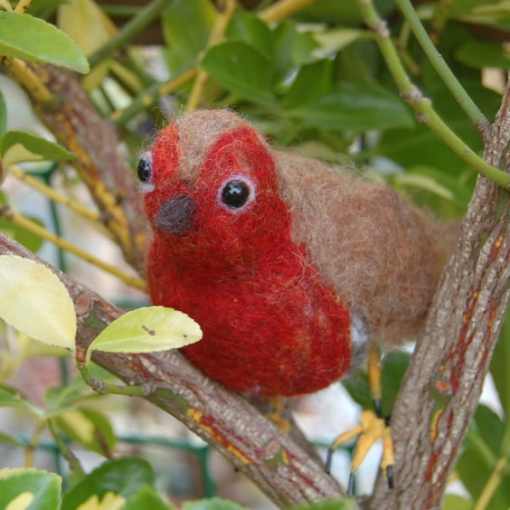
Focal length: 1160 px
Would the needle felted robin at (x=281, y=257) make it through a 2.8 cm-wide passage? nope
